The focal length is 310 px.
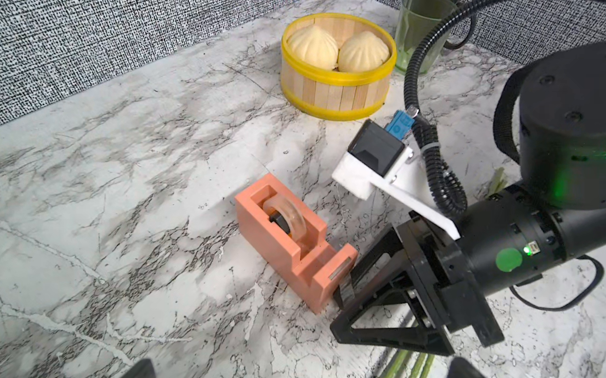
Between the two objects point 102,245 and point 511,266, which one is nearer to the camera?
point 511,266

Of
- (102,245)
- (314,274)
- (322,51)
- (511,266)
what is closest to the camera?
(511,266)

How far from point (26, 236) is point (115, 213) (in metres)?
0.078

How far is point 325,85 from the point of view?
15.67 inches

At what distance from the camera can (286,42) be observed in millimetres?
425

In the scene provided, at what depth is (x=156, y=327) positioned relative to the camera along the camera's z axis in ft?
0.837

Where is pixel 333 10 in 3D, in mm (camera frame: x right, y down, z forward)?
(61, -331, 634)

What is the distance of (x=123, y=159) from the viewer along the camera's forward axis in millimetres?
357

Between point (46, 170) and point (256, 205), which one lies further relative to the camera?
point (46, 170)

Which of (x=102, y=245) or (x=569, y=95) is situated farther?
(x=102, y=245)

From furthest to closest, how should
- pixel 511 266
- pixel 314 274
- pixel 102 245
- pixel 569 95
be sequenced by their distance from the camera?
1. pixel 102 245
2. pixel 314 274
3. pixel 511 266
4. pixel 569 95

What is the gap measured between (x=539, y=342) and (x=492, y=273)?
0.148m

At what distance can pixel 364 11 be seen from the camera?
649mm

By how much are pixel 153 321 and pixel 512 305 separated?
322 mm

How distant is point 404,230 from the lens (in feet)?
0.705

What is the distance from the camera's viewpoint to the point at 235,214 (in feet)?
1.075

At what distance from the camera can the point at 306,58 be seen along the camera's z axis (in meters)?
0.421

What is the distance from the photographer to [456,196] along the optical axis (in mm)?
192

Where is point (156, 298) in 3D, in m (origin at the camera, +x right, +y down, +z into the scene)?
(-0.128, 0.090, 0.269)

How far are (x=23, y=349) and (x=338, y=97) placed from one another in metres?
0.388

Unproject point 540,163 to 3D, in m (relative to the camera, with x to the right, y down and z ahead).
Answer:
(0.116, -0.012, 0.157)

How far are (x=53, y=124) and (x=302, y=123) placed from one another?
1.013 feet

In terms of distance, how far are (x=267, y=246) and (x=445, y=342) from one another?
0.488 feet
